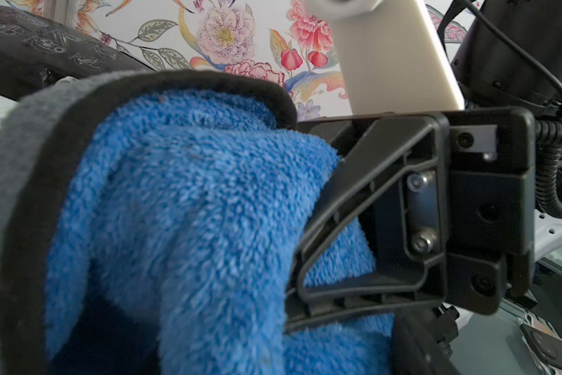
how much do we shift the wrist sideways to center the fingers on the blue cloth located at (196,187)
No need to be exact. Best guess: 2 centimetres to the left.
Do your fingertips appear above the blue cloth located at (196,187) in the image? No.
